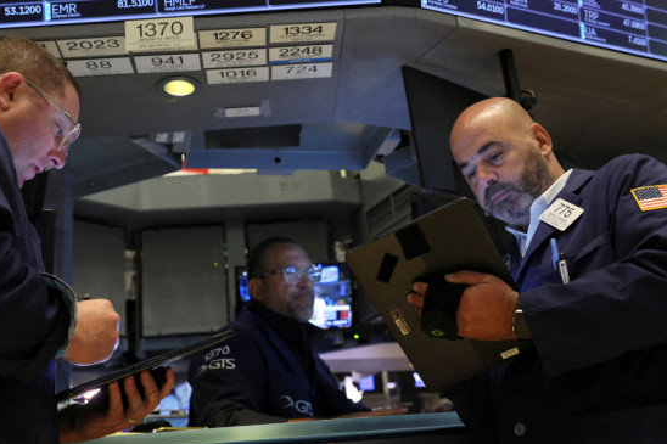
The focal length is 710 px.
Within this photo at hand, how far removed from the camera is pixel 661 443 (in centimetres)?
140

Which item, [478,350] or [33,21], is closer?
[478,350]

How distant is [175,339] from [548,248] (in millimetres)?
4404

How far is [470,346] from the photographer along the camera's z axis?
5.50 ft

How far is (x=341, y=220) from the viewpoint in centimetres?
645

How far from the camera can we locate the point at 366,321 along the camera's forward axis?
5.88m

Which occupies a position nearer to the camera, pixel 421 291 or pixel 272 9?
pixel 421 291

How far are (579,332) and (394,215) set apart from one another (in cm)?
426

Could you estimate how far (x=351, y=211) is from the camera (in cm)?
636

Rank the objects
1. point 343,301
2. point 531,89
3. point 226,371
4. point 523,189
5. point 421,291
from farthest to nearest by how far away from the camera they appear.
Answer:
point 343,301
point 531,89
point 226,371
point 523,189
point 421,291

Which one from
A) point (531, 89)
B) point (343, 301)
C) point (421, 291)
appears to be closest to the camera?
point (421, 291)

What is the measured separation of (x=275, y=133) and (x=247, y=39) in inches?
51.3

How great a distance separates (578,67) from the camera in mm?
2882

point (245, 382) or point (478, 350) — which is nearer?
point (478, 350)

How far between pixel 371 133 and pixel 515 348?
245cm

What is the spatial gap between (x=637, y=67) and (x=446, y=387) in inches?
71.1

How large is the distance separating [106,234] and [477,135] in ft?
12.7

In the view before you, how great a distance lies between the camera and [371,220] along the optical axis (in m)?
6.15

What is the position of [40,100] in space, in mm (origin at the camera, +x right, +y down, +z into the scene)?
(-647, -269, 1538)

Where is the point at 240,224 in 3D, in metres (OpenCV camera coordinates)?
(-0.77, 0.02, 5.85)

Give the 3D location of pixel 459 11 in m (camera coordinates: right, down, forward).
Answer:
(0.45, -0.76, 2.58)

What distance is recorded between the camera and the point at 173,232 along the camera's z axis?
5.37 meters

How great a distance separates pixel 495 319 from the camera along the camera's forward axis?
1451 millimetres
